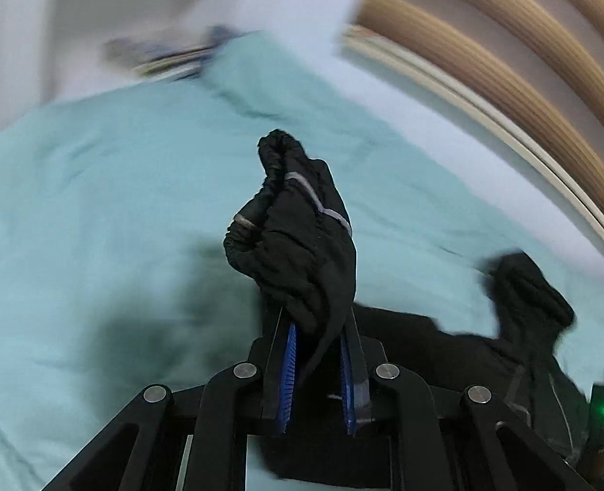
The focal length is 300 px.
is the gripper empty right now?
No, it's pinching a bunch of dark fabric.

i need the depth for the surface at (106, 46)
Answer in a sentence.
The surface at (106, 46) sits about 0.499m away.

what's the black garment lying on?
It's lying on a pale mint-green sheet of fabric.

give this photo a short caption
Gripper lifting part of a black garment

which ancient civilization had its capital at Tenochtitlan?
Tenochtitlan was the capital of the Aztecs.

